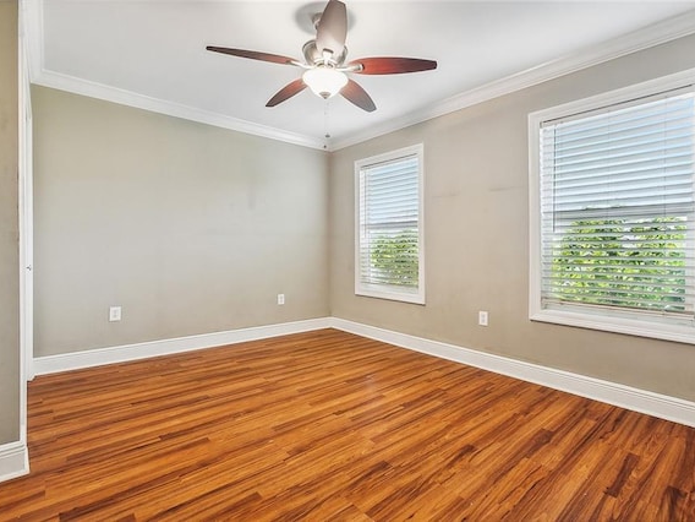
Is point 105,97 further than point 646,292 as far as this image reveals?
Yes

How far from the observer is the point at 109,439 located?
2.02m

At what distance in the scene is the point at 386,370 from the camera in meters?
3.09

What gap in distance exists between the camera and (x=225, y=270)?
401 cm

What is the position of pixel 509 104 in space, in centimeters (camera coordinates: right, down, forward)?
(137, -131, 294)

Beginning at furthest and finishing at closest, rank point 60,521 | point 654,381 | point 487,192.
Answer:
point 487,192 → point 654,381 → point 60,521

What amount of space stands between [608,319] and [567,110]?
1542 mm

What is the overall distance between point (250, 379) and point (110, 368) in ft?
4.28

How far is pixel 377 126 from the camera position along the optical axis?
4086mm

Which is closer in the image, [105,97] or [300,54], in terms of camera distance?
[300,54]

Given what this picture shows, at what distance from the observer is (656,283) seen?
2198 mm

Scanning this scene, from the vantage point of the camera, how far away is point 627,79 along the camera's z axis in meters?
2.31

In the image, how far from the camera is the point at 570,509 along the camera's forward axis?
1.40m

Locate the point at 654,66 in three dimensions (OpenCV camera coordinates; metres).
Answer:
(1.97, -1.24, 2.20)

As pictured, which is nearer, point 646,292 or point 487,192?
point 646,292

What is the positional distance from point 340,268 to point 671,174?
3.41 m

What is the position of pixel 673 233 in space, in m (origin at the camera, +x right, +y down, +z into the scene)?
(2.03, -0.17, 2.13)

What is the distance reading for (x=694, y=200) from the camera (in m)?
2.04

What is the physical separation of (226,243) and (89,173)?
1.34m

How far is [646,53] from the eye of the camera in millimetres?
2220

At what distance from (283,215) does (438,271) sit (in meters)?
2.05

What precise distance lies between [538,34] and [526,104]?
24.5 inches

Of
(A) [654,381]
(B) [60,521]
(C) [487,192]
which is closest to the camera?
(B) [60,521]
